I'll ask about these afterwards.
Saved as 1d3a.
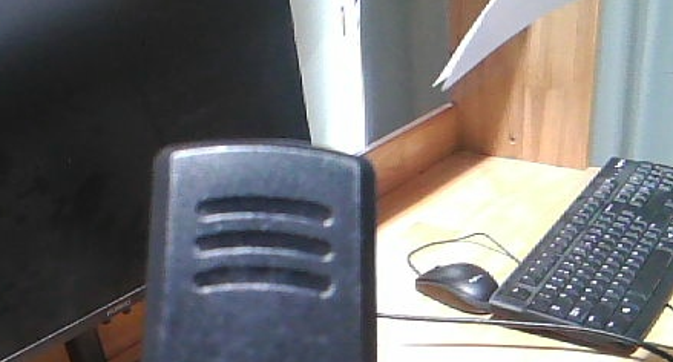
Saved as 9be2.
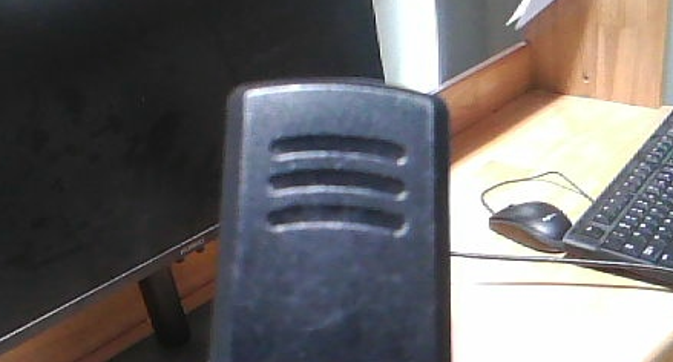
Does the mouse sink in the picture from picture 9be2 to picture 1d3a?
yes
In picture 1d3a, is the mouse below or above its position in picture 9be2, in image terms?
below
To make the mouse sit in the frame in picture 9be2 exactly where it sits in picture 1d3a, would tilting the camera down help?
no
